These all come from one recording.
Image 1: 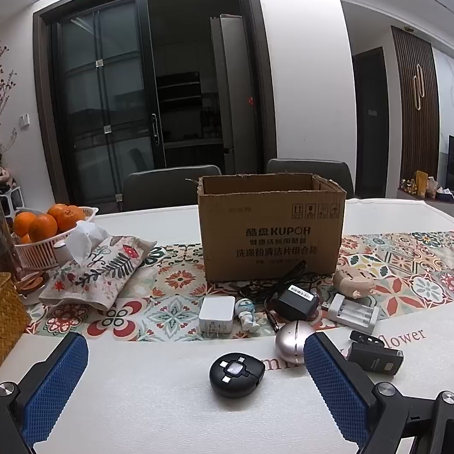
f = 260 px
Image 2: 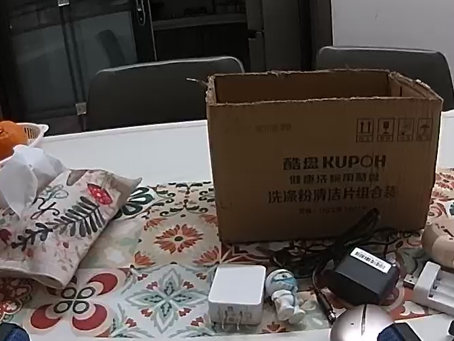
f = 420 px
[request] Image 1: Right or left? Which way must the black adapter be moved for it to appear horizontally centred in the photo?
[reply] Left.
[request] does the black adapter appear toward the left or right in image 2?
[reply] Right.
